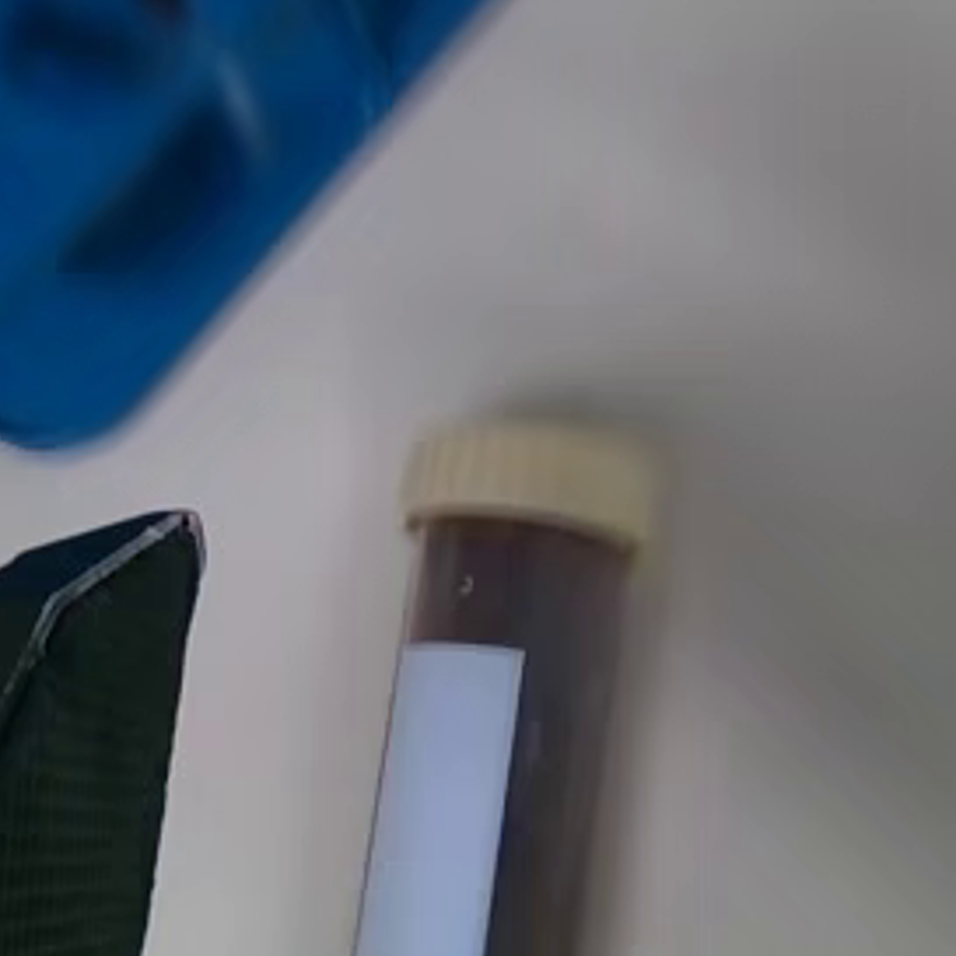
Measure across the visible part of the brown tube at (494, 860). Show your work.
True size ≈ 2.7 cm
Opposite edges: (371, 845), (583, 871)
Apparent size = √((583 - 371)² + (871 - 845)²) = 214 px
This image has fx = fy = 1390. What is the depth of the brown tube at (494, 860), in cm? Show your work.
Distance from the camera = focal length · true size / apparent size = 1390 · 2.7 / 214 = 17.5 cm
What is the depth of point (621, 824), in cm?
18.3
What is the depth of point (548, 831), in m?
0.173
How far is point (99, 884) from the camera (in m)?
0.080
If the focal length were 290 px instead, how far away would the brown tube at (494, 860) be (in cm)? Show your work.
Distance from the camera = focal length · true size / apparent size = 290 · 2.7 / 214 = 3.7 cm
